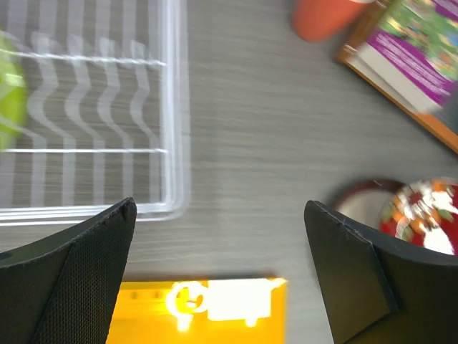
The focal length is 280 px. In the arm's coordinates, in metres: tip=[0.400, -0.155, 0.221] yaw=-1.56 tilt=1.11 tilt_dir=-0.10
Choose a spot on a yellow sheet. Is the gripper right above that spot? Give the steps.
Yellow sheet: at (200, 308)
Where the gripper would land: (189, 223)
Gap right in the image ≈ 0.013 m
Gap up in the image ≈ -0.093 m
Image right, in the arm's axes = (cos(yaw), sin(yaw)) = (cos(-1.56), sin(-1.56)) = (0.011, -1.000)
Image up, in the arm's axes = (-sin(yaw), cos(yaw)) = (1.000, 0.011)
Move = gap right * image right + gap up * image up = 0.013 * (0.011, -1.000) + (-0.093) * (1.000, 0.011) = (-0.093, -0.014) m
Goal = tip + move = (0.400, -0.155) + (-0.093, -0.014) = (0.307, -0.169) m
Distance to move = sqrt((-0.093)^2 + (-0.014)^2) = 0.094 m
Lined up (within 0.02 m)? 0.094 >= 0.02, so no
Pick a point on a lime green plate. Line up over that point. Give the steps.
Lime green plate: at (7, 93)
Where the gripper would land: (189, 223)
Gap right in the image ≈ -0.200 m
Gap up in the image ≈ 0.134 m
Image right, in the arm's axes = (cos(yaw), sin(yaw)) = (cos(-1.56), sin(-1.56)) = (0.011, -1.000)
Image up, in the arm's axes = (-sin(yaw), cos(yaw)) = (1.000, 0.011)
Move = gap right * image right + gap up * image up = -0.200 * (0.011, -1.000) + 0.134 * (1.000, 0.011) = (0.132, 0.201) m
Goal = tip + move = (0.400, -0.155) + (0.132, 0.201) = (0.532, 0.046) m
Distance to move = sqrt(0.132^2 + 0.201^2) = 0.240 m
Lined up already (within 0.02 m)? 0.240 >= 0.02, so no
